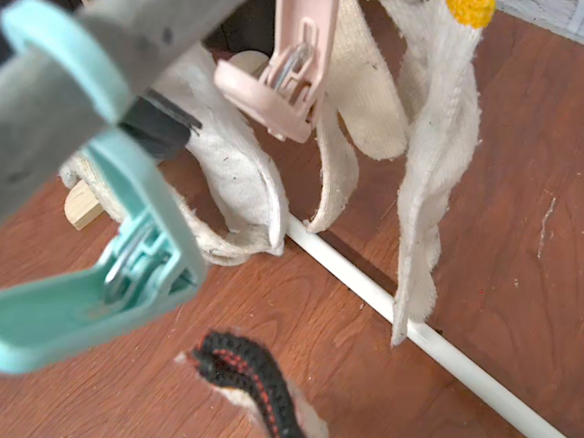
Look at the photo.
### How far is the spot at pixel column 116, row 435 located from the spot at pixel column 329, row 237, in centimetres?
19.2 cm

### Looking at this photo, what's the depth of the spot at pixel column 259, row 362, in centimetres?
8.9 cm

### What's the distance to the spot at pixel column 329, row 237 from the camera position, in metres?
0.350 m

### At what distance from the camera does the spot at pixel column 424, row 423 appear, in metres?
0.282 m

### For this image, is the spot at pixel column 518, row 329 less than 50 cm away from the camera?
yes

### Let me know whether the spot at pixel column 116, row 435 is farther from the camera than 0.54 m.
no

